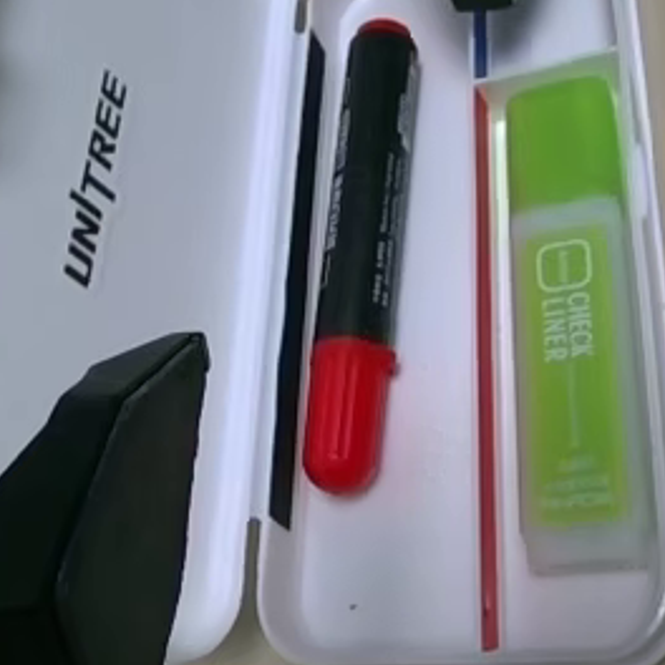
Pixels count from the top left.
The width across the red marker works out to 17 mm.
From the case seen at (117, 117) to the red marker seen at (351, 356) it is 74 mm.
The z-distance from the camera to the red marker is 214 mm.
